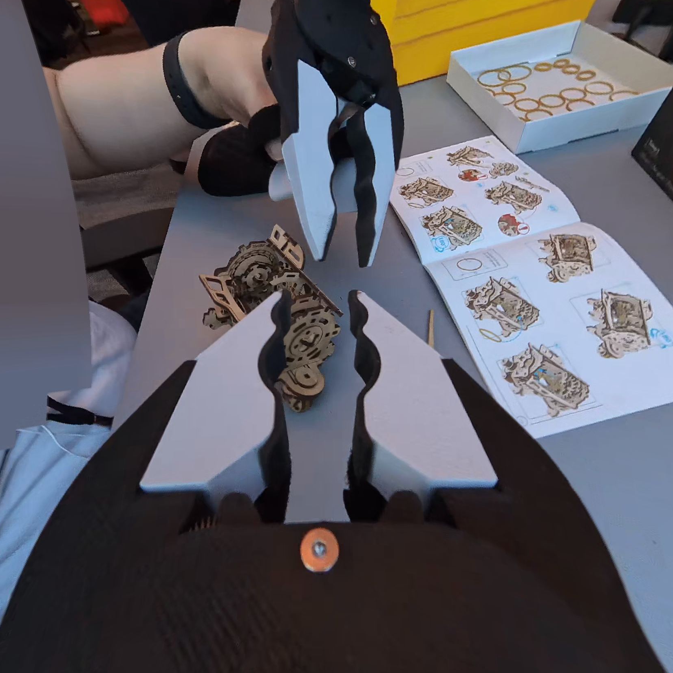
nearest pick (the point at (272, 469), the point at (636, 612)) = point at (272, 469)
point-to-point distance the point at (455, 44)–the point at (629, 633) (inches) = 22
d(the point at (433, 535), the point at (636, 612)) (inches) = 8
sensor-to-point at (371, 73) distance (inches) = 8
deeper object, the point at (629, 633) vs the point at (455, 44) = point at (455, 44)
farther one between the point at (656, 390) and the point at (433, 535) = point at (656, 390)
